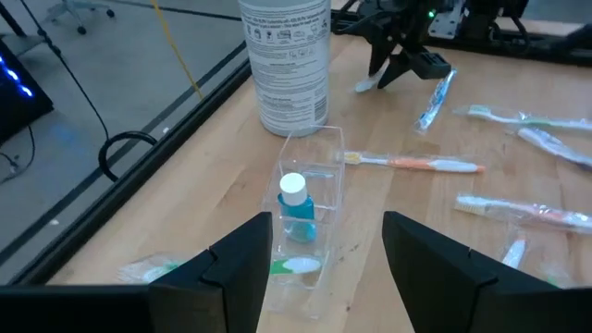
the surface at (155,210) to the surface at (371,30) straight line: 37 cm.
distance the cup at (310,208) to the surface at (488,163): 26 cm.
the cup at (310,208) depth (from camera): 28 cm.
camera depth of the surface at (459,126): 43 cm.
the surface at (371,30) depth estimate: 41 cm.
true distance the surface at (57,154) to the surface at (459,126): 207 cm.
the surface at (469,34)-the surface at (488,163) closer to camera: The surface at (488,163).
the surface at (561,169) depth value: 37 cm.
